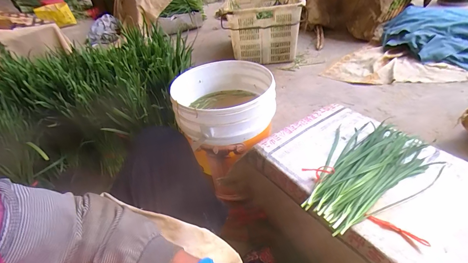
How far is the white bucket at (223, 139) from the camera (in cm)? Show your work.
Edge pixels: (223, 60), (223, 200)
True size ≈ 41.9 cm
Size in pixels = 200 − 60 = 140 px
Focal length ≈ 250 px
Distance = focal length × true size / size in pixels = 250 × 41.9 / 140 = 74.8 cm
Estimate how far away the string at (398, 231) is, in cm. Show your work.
Edge pixels: (367, 217), (430, 244)
True size ≈ 12.2 cm
Size in pixels = √((430 − 367)² + (244 − 217)²) = 69 px
Distance = focal length × true size / size in pixels = 250 × 12.2 / 69 = 44.2 cm
